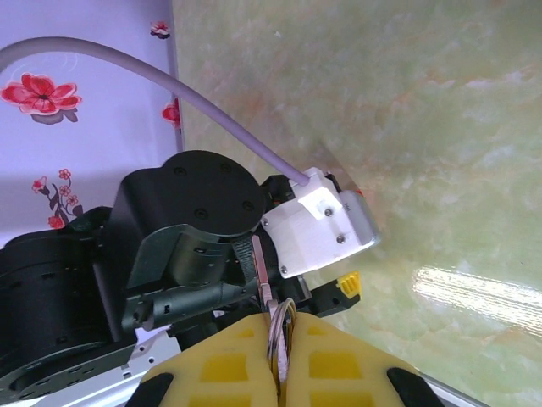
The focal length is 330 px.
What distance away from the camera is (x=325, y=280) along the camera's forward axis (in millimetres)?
399

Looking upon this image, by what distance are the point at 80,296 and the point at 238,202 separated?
0.10 m

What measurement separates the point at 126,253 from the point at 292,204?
0.12 m

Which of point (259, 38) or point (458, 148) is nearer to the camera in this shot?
point (458, 148)

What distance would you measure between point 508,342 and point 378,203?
0.15 metres

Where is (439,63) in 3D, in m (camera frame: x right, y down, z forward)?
(0.132, -0.112, 0.261)

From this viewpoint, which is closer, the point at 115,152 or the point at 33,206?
the point at 33,206

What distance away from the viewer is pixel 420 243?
11.64 inches

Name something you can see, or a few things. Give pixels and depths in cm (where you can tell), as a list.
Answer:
- thin key (262,275): 9.4 cm
- key ring (279,326)

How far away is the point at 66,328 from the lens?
0.527 feet

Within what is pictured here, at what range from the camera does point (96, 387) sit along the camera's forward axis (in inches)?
13.39

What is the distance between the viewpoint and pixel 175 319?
0.683 feet

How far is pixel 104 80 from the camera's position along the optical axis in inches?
25.65

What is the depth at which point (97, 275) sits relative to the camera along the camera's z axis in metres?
0.19

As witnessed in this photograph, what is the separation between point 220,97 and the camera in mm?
529

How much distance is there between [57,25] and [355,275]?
0.68 meters

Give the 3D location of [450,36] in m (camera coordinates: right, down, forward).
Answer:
(0.137, -0.129, 0.252)

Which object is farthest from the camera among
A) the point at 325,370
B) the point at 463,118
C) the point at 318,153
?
the point at 318,153
